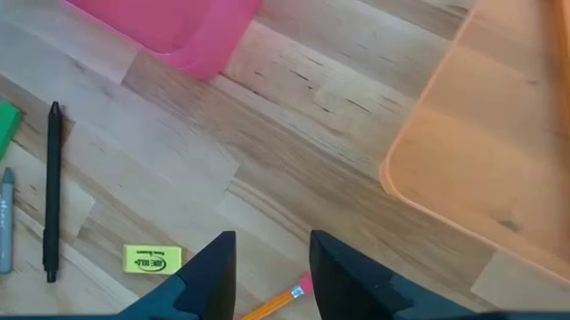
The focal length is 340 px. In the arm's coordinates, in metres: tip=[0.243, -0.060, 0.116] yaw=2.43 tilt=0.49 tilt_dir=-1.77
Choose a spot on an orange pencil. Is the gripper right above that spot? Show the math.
Orange pencil: at (302, 289)
Spot straight below the gripper: (307, 224)
Offset right in the picture ~ -0.004 m
Offset up in the picture ~ -0.043 m
Picture right, in the arm's axes = (cos(yaw), sin(yaw)) = (cos(2.43), sin(2.43)) = (-0.757, 0.653)
Picture up, in the arm's axes = (-sin(yaw), cos(yaw)) = (-0.653, -0.757)
Move = offset right * picture right + offset up * picture up = -0.004 * (-0.757, 0.653) + (-0.043) * (-0.653, -0.757) = (0.031, 0.030) m
Goal = tip + move = (0.243, -0.060) + (0.031, 0.030) = (0.274, -0.030) m
Distance to move = sqrt(0.031**2 + 0.030**2) = 0.043 m
Lined up (within 0.02 m)? 0.043 >= 0.02, so no
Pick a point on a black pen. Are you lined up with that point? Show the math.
Black pen: at (55, 120)
Spot straight below the gripper: (307, 224)
Offset right in the picture ~ -0.199 m
Offset up in the picture ~ 0.083 m
Picture right, in the arm's axes = (cos(yaw), sin(yaw)) = (cos(2.43), sin(2.43)) = (-0.757, 0.653)
Picture up, in the arm's axes = (-sin(yaw), cos(yaw)) = (-0.653, -0.757)
Move = offset right * picture right + offset up * picture up = -0.199 * (-0.757, 0.653) + 0.083 * (-0.653, -0.757) = (0.096, -0.193) m
Goal = tip + move = (0.243, -0.060) + (0.096, -0.193) = (0.339, -0.253) m
Distance to move = sqrt(0.096**2 + (-0.193)**2) = 0.216 m
Lined up (within 0.02 m)? 0.216 >= 0.02, so no
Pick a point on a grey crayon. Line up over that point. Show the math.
Grey crayon: at (8, 180)
Spot straight below the gripper: (307, 224)
Offset right in the picture ~ -0.245 m
Offset up in the picture ~ 0.034 m
Picture right, in the arm's axes = (cos(yaw), sin(yaw)) = (cos(2.43), sin(2.43)) = (-0.757, 0.653)
Picture up, in the arm's axes = (-sin(yaw), cos(yaw)) = (-0.653, -0.757)
Move = offset right * picture right + offset up * picture up = -0.245 * (-0.757, 0.653) + 0.034 * (-0.653, -0.757) = (0.163, -0.186) m
Goal = tip + move = (0.243, -0.060) + (0.163, -0.186) = (0.406, -0.246) m
Distance to move = sqrt(0.163**2 + (-0.186)**2) = 0.247 m
Lined up to begin with (within 0.02 m)? 0.247 >= 0.02, so no
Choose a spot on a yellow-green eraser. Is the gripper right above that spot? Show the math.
Yellow-green eraser: at (151, 259)
Spot straight below the gripper: (307, 224)
Offset right in the picture ~ -0.113 m
Offset up in the picture ~ -0.026 m
Picture right, in the arm's axes = (cos(yaw), sin(yaw)) = (cos(2.43), sin(2.43)) = (-0.757, 0.653)
Picture up, in the arm's axes = (-sin(yaw), cos(yaw)) = (-0.653, -0.757)
Move = offset right * picture right + offset up * picture up = -0.113 * (-0.757, 0.653) + (-0.026) * (-0.653, -0.757) = (0.103, -0.054) m
Goal = tip + move = (0.243, -0.060) + (0.103, -0.054) = (0.346, -0.114) m
Distance to move = sqrt(0.103**2 + (-0.054)**2) = 0.116 m
Lined up (within 0.02 m)? 0.116 >= 0.02, so no
